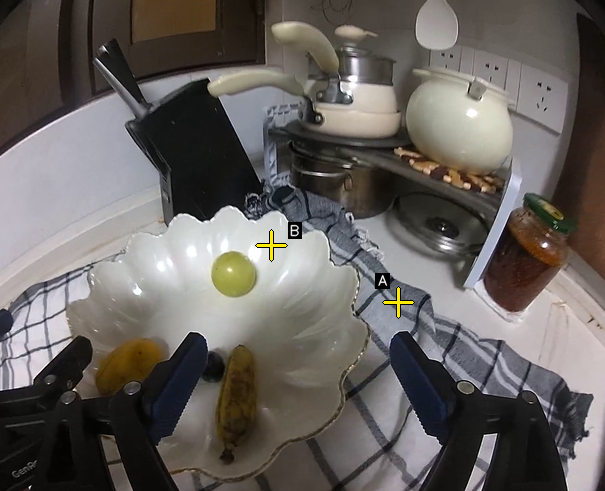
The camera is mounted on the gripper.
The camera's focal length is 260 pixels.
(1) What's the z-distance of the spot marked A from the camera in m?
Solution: 0.274 metres
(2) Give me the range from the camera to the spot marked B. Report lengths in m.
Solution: 0.292 metres
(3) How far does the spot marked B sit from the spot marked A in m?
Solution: 0.160 metres
